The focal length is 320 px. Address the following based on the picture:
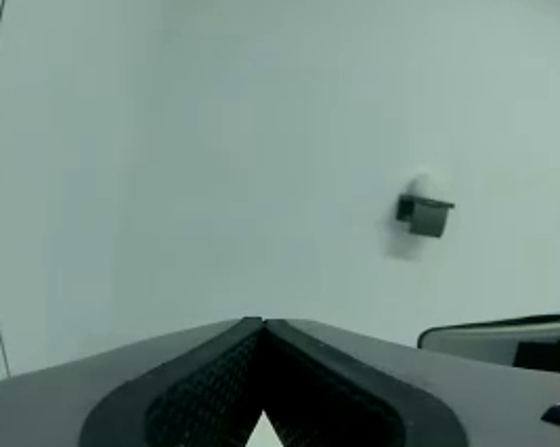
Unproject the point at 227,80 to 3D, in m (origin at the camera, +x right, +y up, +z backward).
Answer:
(-0.198, 0.543, -1.115)

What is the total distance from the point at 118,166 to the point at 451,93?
1.312 metres

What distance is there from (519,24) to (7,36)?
6.053 ft

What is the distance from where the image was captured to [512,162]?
3.850 ft

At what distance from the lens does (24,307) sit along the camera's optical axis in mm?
671

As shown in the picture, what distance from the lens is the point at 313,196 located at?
1.186 metres

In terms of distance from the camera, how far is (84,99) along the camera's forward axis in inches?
28.36

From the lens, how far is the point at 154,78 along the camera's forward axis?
3.591 ft

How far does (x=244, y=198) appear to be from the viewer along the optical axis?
118.3cm

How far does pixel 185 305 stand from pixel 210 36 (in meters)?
1.082

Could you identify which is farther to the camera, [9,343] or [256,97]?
[256,97]

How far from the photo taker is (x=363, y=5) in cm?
107.4

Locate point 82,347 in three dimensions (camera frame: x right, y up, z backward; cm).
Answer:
(-69.1, -47.0, -101.4)

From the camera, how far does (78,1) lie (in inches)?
21.82

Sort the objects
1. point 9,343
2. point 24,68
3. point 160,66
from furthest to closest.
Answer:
point 160,66, point 9,343, point 24,68

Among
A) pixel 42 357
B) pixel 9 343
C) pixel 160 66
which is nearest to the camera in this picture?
pixel 9 343

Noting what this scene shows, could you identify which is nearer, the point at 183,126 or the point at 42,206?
the point at 42,206

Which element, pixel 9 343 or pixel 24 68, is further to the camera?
pixel 9 343

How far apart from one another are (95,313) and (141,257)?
0.280m

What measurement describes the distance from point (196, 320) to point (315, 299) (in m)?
0.480

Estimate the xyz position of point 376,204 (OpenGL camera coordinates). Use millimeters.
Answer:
(368, 66, -1193)

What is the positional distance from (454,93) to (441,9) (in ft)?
1.230

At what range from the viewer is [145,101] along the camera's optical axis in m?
1.082
